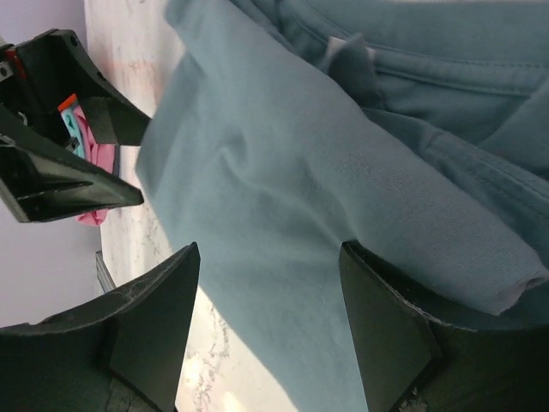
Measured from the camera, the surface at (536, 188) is 10.9 centimeters away.
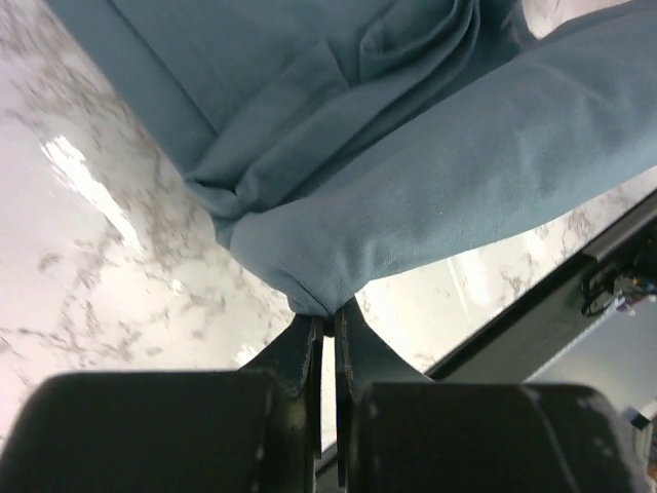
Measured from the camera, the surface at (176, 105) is 22.4 centimeters away.
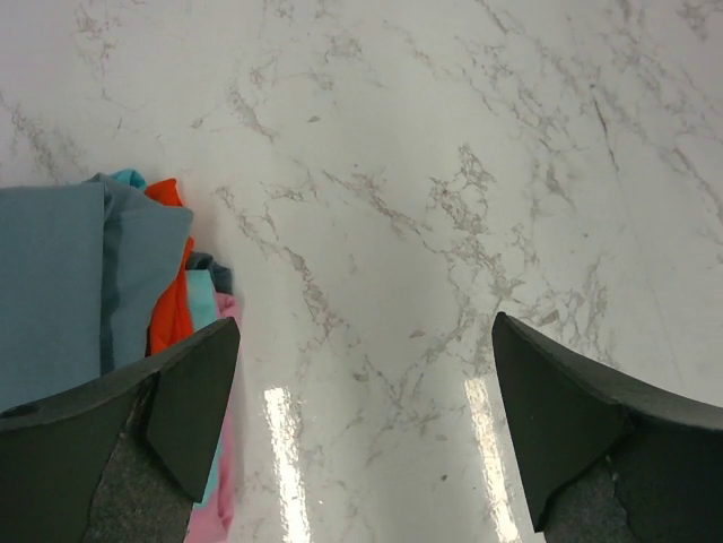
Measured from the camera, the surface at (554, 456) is 10.2 centimeters away.
